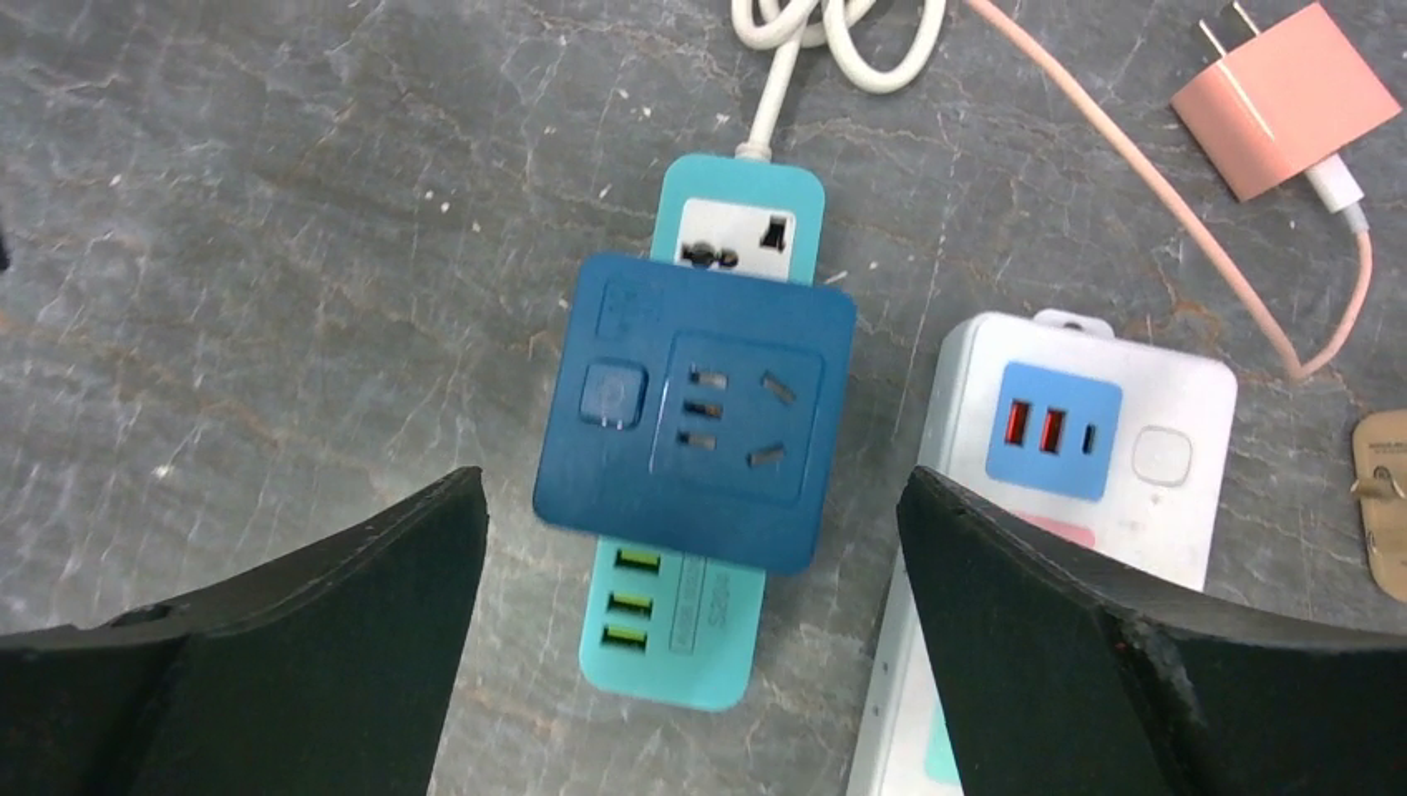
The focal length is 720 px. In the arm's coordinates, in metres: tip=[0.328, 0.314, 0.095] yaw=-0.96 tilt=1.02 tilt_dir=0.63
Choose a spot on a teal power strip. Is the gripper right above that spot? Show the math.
Teal power strip: pixel (735, 216)
Going straight down, the gripper lands at: (692, 480)
Error right in the picture ≈ 0.011 m
Error up in the picture ≈ 0.079 m
Picture right, in the arm's axes = (cos(yaw), sin(yaw)) = (cos(-0.96), sin(-0.96)) = (0.574, -0.819)
Picture up, in the arm's axes = (-sin(yaw), cos(yaw)) = (0.819, 0.574)
Move = error right × picture right + error up × picture up = 0.011 × (0.574, -0.819) + 0.079 × (0.819, 0.574) = (0.071, 0.036) m
Target = tip + move = (0.328, 0.314) + (0.071, 0.036) = (0.399, 0.350) m
Length of the move = √(0.071² + 0.036²) = 0.080 m
Lined up (within 0.02 m)? 0.080 ≥ 0.02, so no
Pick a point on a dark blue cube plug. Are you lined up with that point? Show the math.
Dark blue cube plug: pixel (694, 412)
Going straight down, the gripper lands at: (692, 480)
Error right in the picture ≈ 0.001 m
Error up in the picture ≈ 0.014 m
Picture right, in the arm's axes = (cos(yaw), sin(yaw)) = (cos(-0.96), sin(-0.96)) = (0.574, -0.819)
Picture up, in the arm's axes = (-sin(yaw), cos(yaw)) = (0.819, 0.574)
Move = error right × picture right + error up × picture up = 0.001 × (0.574, -0.819) + 0.014 × (0.819, 0.574) = (0.012, 0.007) m
Target = tip + move = (0.328, 0.314) + (0.012, 0.007) = (0.340, 0.321) m
Length of the move = √(0.012² + 0.007²) = 0.014 m
Lined up (within 0.02 m)? 0.014 < 0.02, so yes
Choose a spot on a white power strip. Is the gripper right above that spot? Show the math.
White power strip: pixel (1079, 448)
Going straight down, the gripper lands at: (692, 480)
Error right in the picture ≈ 0.107 m
Error up in the picture ≈ 0.010 m
Picture right, in the arm's axes = (cos(yaw), sin(yaw)) = (cos(-0.96), sin(-0.96)) = (0.574, -0.819)
Picture up, in the arm's axes = (-sin(yaw), cos(yaw)) = (0.819, 0.574)
Move = error right × picture right + error up × picture up = 0.107 × (0.574, -0.819) + 0.010 × (0.819, 0.574) = (0.070, -0.082) m
Target = tip + move = (0.328, 0.314) + (0.070, -0.082) = (0.398, 0.232) m
Length of the move = √(0.070² + (-0.082)²) = 0.108 m
Lined up (within 0.02 m)? 0.108 ≥ 0.02, so no
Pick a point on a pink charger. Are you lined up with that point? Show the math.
Pink charger: pixel (1286, 100)
Going straight down, the gripper lands at: (692, 480)
Error right in the picture ≈ 0.175 m
Error up in the picture ≈ 0.114 m
Picture right, in the arm's axes = (cos(yaw), sin(yaw)) = (cos(-0.96), sin(-0.96)) = (0.574, -0.819)
Picture up, in the arm's axes = (-sin(yaw), cos(yaw)) = (0.819, 0.574)
Move = error right × picture right + error up × picture up = 0.175 × (0.574, -0.819) + 0.114 × (0.819, 0.574) = (0.194, -0.078) m
Target = tip + move = (0.328, 0.314) + (0.194, -0.078) = (0.522, 0.236) m
Length of the move = √(0.194² + (-0.078)²) = 0.209 m
Lined up (within 0.02 m)? 0.209 ≥ 0.02, so no
